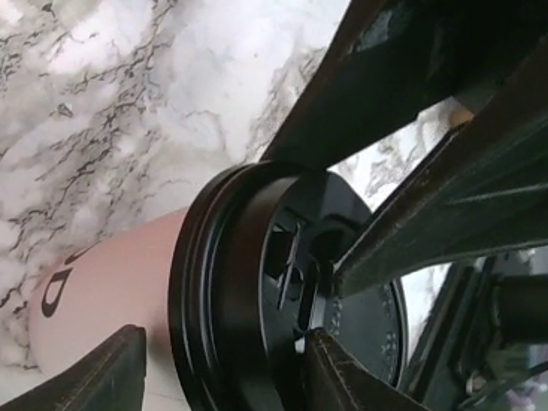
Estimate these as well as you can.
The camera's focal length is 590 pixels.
The TCP must translate sideways to align with the black lid @ <265, 233>, by 1.1 cm to the right.
The fingertips would come level with the black lid @ <265, 233> after a forward move of 1.8 cm.
